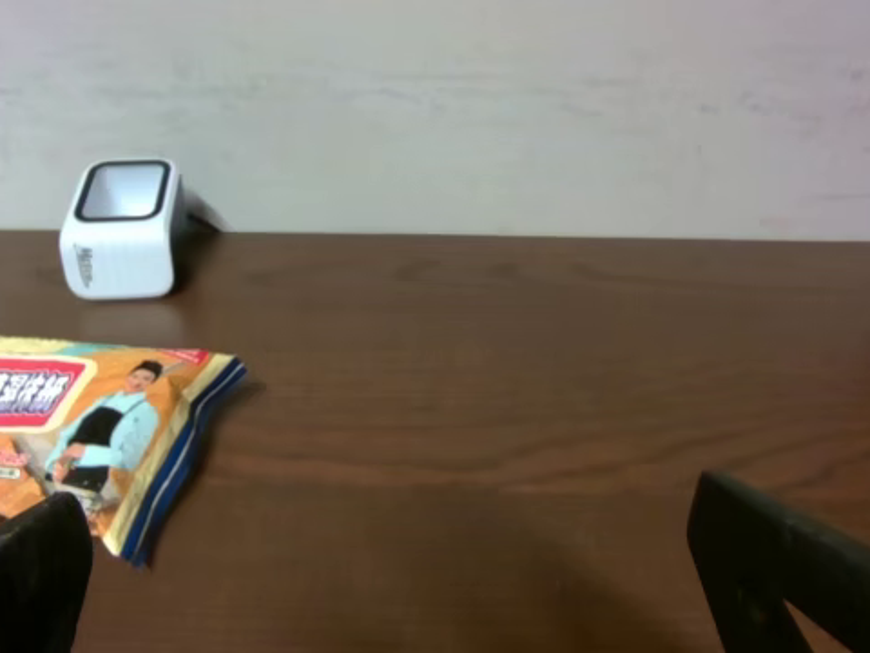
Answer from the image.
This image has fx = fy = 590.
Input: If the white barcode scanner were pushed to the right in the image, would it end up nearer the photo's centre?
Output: yes
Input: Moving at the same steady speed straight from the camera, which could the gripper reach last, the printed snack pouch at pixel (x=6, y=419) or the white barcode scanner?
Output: the white barcode scanner
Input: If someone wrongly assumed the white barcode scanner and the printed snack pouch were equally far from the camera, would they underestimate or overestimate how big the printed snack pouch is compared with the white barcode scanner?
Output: overestimate
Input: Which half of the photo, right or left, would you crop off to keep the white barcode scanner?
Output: right
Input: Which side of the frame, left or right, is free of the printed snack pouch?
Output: right
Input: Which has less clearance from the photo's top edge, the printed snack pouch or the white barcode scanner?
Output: the white barcode scanner
